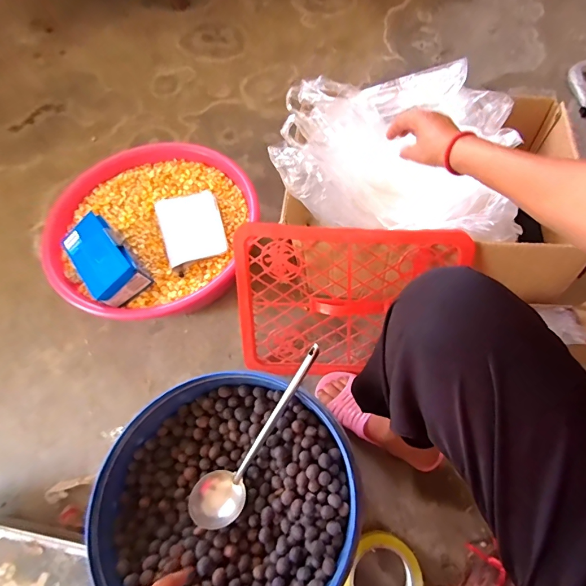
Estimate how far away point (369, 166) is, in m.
0.560
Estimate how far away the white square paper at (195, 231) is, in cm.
69.3
